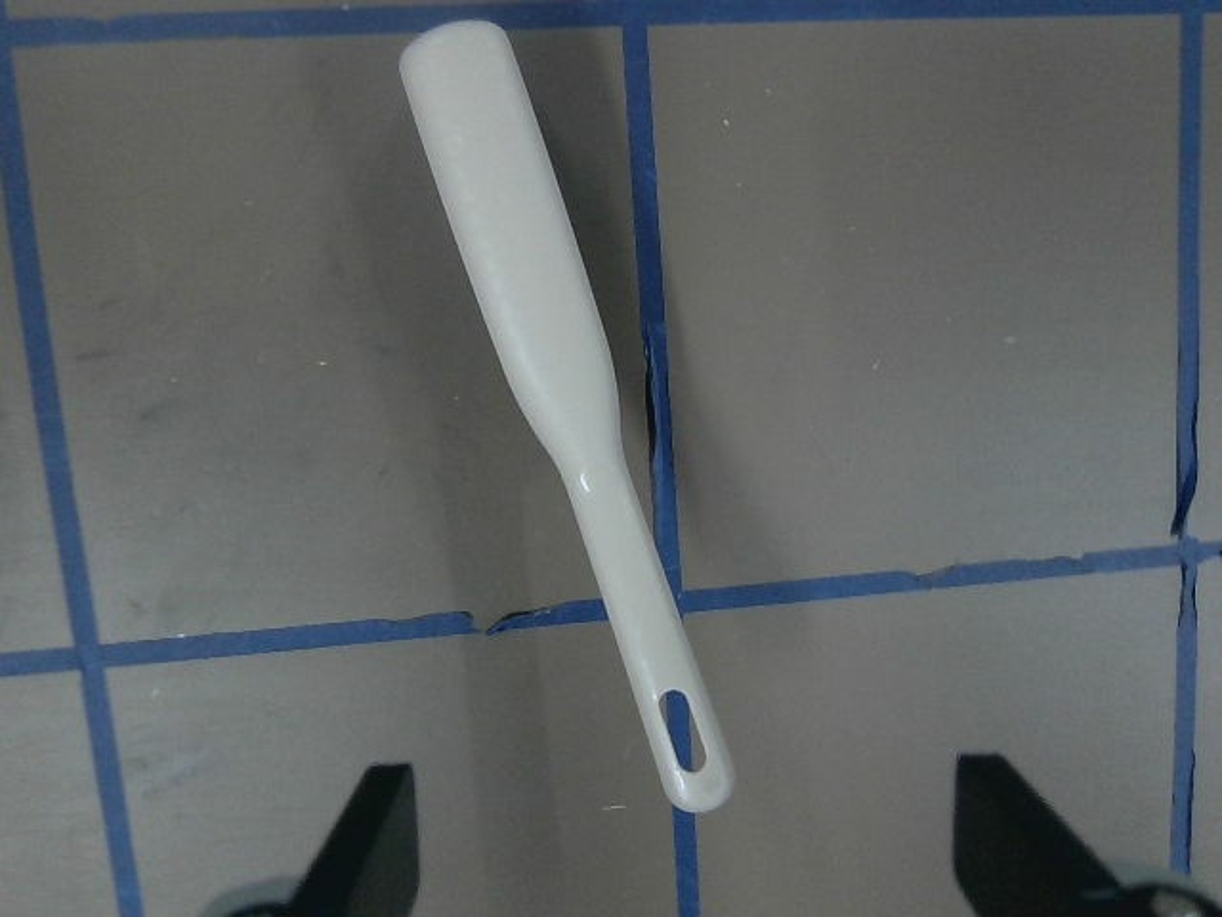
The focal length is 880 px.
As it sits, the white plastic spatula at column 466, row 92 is 8.6 centimeters tall.
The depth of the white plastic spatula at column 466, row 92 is 31.3 centimeters.
